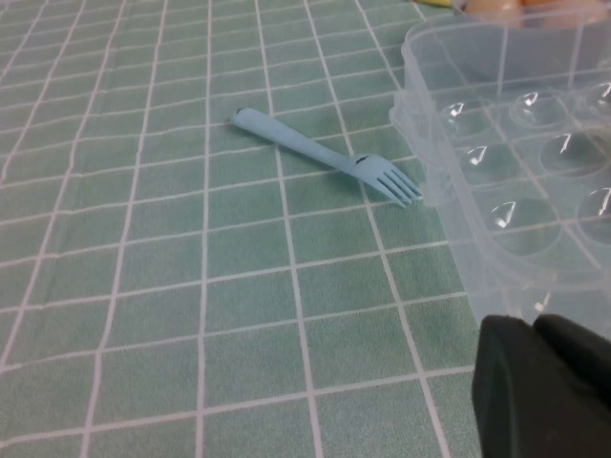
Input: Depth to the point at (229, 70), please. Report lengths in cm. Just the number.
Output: 49.9
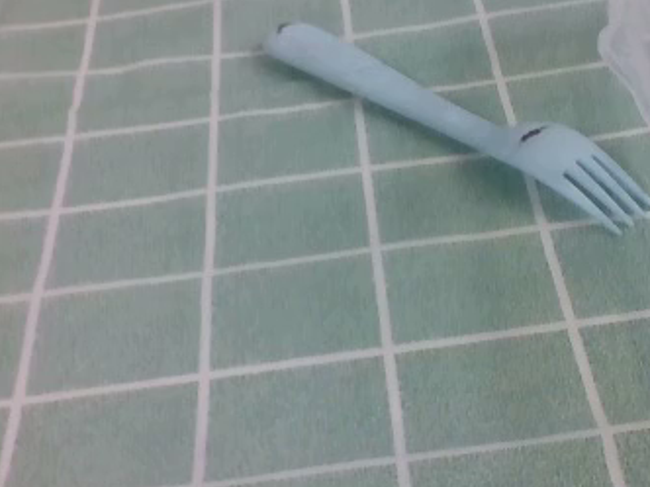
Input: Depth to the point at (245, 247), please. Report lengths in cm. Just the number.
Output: 34.9
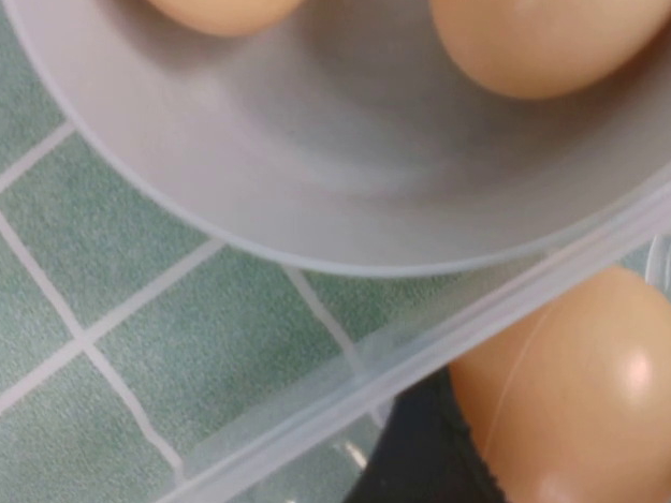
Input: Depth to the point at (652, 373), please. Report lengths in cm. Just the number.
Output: 10.5
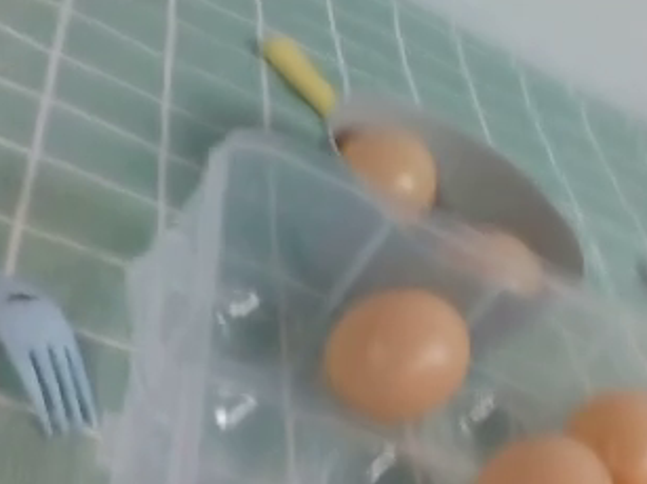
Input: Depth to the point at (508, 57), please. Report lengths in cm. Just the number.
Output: 84.7
